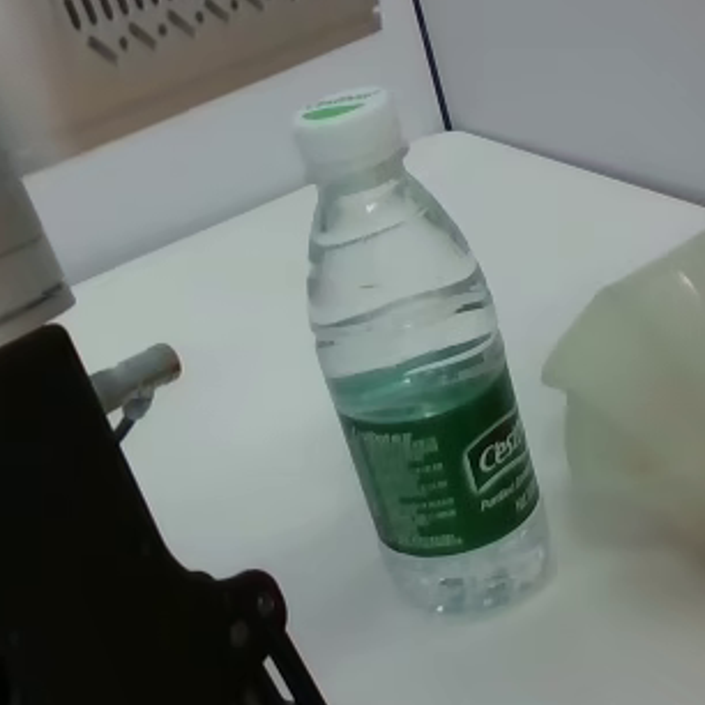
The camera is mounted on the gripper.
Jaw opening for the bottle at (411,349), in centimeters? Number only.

5.8

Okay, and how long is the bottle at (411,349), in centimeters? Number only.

17.7

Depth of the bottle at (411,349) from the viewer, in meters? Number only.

0.432

